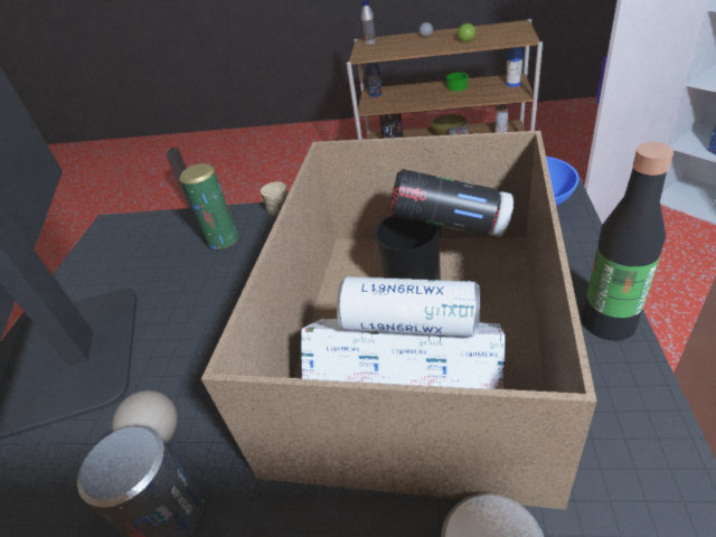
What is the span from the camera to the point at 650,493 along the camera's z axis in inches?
18.21

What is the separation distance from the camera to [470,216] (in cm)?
61.4

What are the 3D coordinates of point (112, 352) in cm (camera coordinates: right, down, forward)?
(-32.7, 11.3, 67.9)

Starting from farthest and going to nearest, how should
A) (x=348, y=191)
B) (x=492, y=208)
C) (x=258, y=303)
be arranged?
(x=348, y=191) > (x=492, y=208) > (x=258, y=303)

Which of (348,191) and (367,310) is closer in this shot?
(367,310)

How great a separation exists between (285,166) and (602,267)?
2491 mm

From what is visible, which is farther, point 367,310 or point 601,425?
point 601,425

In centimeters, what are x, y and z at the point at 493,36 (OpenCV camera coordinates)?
(54.3, -92.7, 203.5)

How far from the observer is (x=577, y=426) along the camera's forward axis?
375mm

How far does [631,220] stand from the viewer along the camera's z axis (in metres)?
0.498

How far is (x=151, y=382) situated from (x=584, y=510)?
0.507 m

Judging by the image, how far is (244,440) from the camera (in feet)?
1.558

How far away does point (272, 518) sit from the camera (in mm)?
494

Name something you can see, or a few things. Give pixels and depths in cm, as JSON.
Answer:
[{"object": "can", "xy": [140, 486], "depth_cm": 42.0}, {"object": "box", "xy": [404, 357], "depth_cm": 51.1}, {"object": "ball", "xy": [147, 413], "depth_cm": 53.3}, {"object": "bottle", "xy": [629, 248], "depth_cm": 50.7}]

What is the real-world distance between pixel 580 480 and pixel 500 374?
0.122m

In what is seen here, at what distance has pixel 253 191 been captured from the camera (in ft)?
8.896

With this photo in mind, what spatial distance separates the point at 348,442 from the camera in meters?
0.446

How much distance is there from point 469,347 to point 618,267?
0.594 ft
